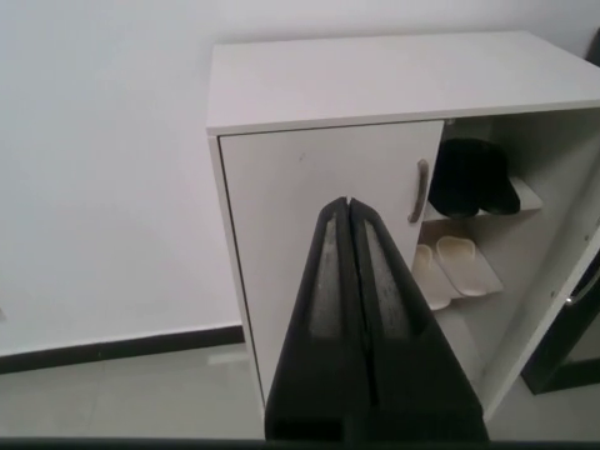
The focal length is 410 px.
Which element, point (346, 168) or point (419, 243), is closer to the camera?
point (346, 168)

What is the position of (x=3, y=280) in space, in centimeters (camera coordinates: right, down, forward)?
(-56.7, 10.7, 79.6)

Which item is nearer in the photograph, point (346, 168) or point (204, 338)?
point (346, 168)

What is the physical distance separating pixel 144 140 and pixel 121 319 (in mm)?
454

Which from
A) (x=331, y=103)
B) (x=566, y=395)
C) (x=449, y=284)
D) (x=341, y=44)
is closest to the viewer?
(x=331, y=103)

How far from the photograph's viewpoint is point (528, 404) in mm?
892

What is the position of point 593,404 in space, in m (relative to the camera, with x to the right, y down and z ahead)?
(0.664, 0.406, 0.890)

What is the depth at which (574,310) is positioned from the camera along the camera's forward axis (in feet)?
2.420

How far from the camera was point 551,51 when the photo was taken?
0.534 meters

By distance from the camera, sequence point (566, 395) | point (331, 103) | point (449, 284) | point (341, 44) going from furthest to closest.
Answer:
1. point (566, 395)
2. point (449, 284)
3. point (341, 44)
4. point (331, 103)

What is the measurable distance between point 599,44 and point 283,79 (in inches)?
21.51

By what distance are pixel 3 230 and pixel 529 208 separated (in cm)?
86.8

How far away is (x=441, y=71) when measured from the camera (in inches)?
18.38

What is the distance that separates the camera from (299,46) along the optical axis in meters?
0.549

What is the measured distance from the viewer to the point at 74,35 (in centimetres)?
55.0

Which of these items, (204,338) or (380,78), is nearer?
(380,78)

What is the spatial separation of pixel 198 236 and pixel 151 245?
3.50 inches

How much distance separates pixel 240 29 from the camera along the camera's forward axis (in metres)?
0.571

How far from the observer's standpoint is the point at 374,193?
0.442 m

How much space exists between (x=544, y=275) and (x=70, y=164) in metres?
0.758

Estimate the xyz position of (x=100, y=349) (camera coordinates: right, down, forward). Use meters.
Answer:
(-0.460, 0.287, 0.954)

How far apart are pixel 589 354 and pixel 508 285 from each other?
0.944 feet

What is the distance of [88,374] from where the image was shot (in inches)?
37.86
